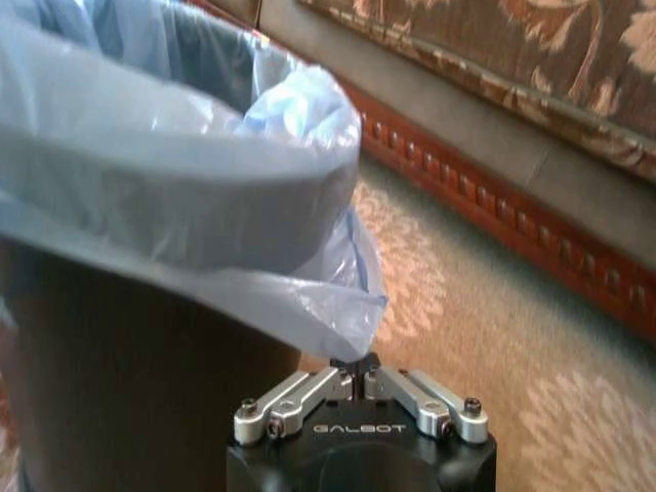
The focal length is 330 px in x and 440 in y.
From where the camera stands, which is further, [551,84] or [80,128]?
[551,84]

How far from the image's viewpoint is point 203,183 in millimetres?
128

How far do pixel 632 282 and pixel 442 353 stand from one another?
0.354 metres

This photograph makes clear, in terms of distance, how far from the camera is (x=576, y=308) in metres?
0.737

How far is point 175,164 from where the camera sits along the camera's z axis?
0.399ft

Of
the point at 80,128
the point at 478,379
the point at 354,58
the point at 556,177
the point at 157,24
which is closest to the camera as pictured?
the point at 80,128

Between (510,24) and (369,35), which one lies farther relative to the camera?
(369,35)

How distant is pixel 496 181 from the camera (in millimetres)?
631

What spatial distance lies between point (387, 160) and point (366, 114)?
9.0cm

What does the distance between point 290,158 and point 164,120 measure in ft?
0.170

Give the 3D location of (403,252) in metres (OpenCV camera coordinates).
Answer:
(0.145, 0.001, 0.677)

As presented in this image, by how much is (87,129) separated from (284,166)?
0.072m

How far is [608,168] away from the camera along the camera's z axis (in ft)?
1.793

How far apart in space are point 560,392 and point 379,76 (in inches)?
21.52

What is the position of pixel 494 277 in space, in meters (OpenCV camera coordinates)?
(0.354, 0.041, 0.723)

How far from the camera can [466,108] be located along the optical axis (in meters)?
0.631

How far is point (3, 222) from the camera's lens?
116 millimetres

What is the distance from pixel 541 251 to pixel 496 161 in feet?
0.493

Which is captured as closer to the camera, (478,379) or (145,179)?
(145,179)

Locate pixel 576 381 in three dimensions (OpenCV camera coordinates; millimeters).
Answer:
(419, 166, 566)

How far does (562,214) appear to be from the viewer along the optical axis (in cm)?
59.8

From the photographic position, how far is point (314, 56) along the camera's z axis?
0.763 meters

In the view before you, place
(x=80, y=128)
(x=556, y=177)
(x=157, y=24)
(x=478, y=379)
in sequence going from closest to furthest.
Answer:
(x=80, y=128)
(x=157, y=24)
(x=478, y=379)
(x=556, y=177)
